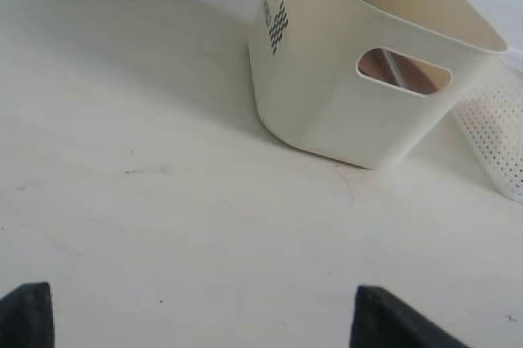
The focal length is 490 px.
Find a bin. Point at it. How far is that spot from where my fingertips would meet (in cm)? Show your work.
Where the fingertips would meet: at (209, 318), depth ≈ 12.0 cm
Bin: at (334, 102), depth ≈ 41.0 cm
Forward = object depth − fingertip depth = 41.0 − 12.0 = 29.0 cm
Right of the fingertips ≈ 10.8 cm
Down from the fingertips ≈ -10.3 cm
Straight-line distance = √(forward² + right² + down²) = √(29.0² + 10.8² + (-10.3)²) = 32.6 cm
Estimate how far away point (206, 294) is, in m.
0.306
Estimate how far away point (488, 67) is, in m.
0.391
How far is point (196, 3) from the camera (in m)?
0.622
